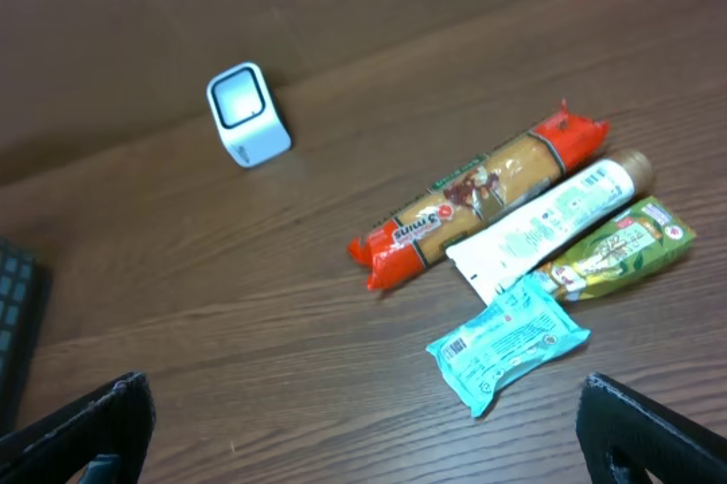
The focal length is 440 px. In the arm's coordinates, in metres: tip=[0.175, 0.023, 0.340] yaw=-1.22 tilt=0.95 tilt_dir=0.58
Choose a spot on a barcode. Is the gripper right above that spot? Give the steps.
Barcode: pixel (455, 347)
Where the gripper would land: (483, 454)
Error right in the picture ≈ -0.013 m
Error up in the picture ≈ 0.092 m
Picture right, in the arm's axes = (cos(yaw), sin(yaw)) = (cos(-1.22), sin(-1.22)) = (0.344, -0.939)
Picture up, in the arm's axes = (-sin(yaw), cos(yaw)) = (0.939, 0.344)
Move = error right · picture right + error up · picture up = -0.013 · (0.344, -0.939) + 0.092 · (0.939, 0.344) = (0.082, 0.044) m
Goal = tip + move = (0.175, 0.023) + (0.082, 0.044) = (0.257, 0.067) m
Length of the move = √(0.082² + 0.044²) = 0.093 m
Lined up (within 0.02 m)? 0.093 ≥ 0.02, so no
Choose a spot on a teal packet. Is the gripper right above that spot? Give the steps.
Teal packet: pixel (521, 334)
Where the gripper would land: (483, 454)
Error right in the picture ≈ 0.048 m
Error up in the picture ≈ 0.099 m
Picture right, in the arm's axes = (cos(yaw), sin(yaw)) = (cos(-1.22), sin(-1.22)) = (0.344, -0.939)
Picture up, in the arm's axes = (-sin(yaw), cos(yaw)) = (0.939, 0.344)
Move = error right · picture right + error up · picture up = 0.048 · (0.344, -0.939) + 0.099 · (0.939, 0.344) = (0.109, -0.011) m
Goal = tip + move = (0.175, 0.023) + (0.109, -0.011) = (0.284, 0.012) m
Length of the move = √(0.109² + (-0.011)²) = 0.110 m
Lined up (within 0.02 m)? 0.110 ≥ 0.02, so no
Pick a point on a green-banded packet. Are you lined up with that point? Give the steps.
Green-banded packet: pixel (644, 239)
Where the gripper would land: (483, 454)
Error right in the picture ≈ 0.163 m
Error up in the picture ≈ 0.170 m
Picture right, in the arm's axes = (cos(yaw), sin(yaw)) = (cos(-1.22), sin(-1.22)) = (0.344, -0.939)
Picture up, in the arm's axes = (-sin(yaw), cos(yaw)) = (0.939, 0.344)
Move = error right · picture right + error up · picture up = 0.163 · (0.344, -0.939) + 0.170 · (0.939, 0.344) = (0.216, -0.095) m
Goal = tip + move = (0.175, 0.023) + (0.216, -0.095) = (0.391, -0.072) m
Length of the move = √(0.216² + (-0.095)²) = 0.236 m
Lined up (within 0.02 m)? 0.236 ≥ 0.02, so no
